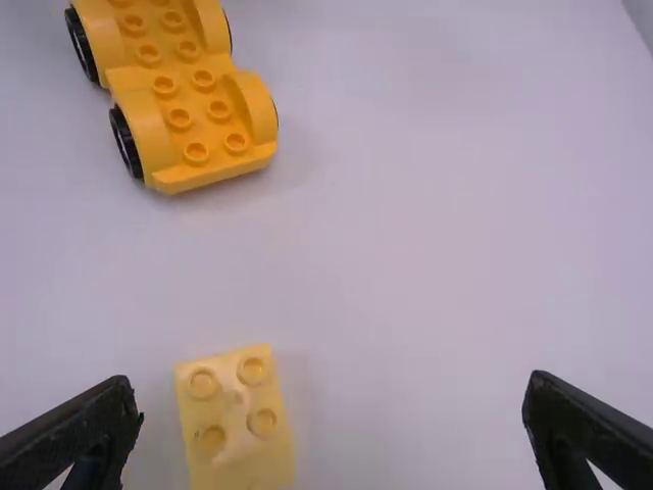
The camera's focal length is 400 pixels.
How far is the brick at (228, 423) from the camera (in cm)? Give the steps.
True size: about 3.2 cm
Edge pixels: (181, 431), (285, 414)
Size in pixels = sqrt((285 - 181)^2 + (431 - 414)^2) = 105 px
Depth = focal length * true size / size in pixels = 400 * 3.2 / 105 = 12.2 cm
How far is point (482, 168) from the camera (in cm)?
23.4
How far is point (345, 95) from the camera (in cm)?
21.9
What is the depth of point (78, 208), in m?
0.152
